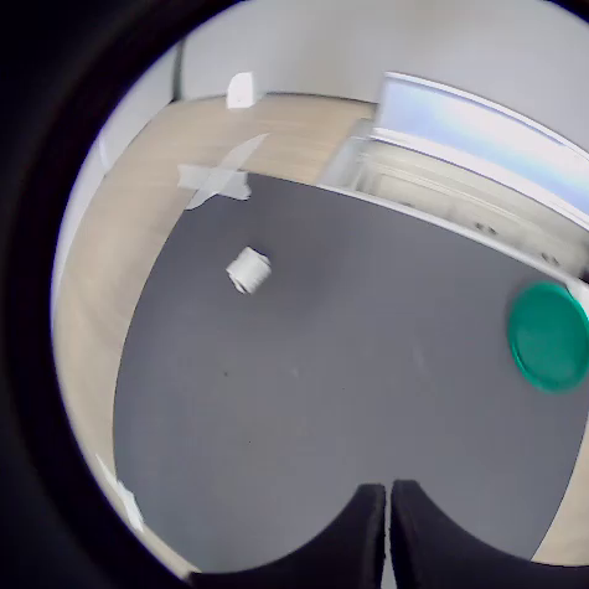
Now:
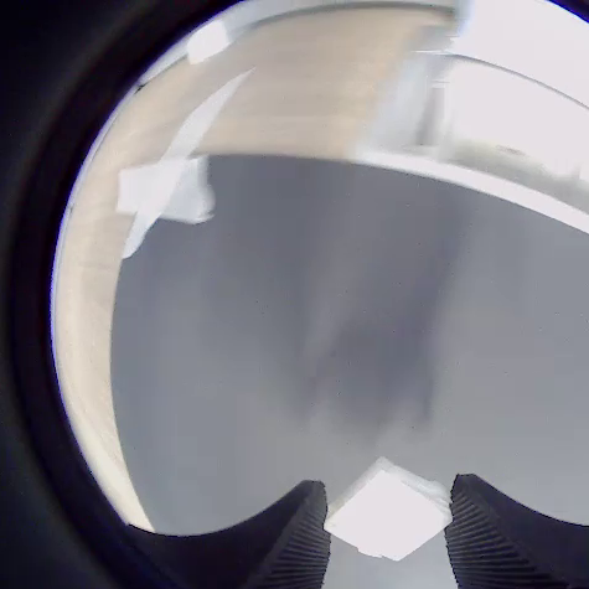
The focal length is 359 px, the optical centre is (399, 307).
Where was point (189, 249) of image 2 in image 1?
[243, 213]
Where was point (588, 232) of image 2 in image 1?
[428, 225]
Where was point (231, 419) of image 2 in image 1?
[245, 286]
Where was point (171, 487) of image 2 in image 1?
[173, 343]
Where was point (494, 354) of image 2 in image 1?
[371, 266]
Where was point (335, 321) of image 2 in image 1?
[307, 246]
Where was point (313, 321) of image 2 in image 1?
[298, 246]
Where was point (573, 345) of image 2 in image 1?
[413, 269]
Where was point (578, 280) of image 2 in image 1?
[418, 243]
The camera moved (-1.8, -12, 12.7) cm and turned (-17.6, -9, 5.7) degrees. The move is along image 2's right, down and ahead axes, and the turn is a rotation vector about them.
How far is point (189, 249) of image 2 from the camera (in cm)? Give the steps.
Same point in image 1: (243, 213)
Lens distortion: too large to triangulate
Estimated depth ≈ 11.2 cm
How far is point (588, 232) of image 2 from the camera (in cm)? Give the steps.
Same point in image 1: (428, 225)
Lens distortion: too large to triangulate
Estimated depth ≈ 10.9 cm
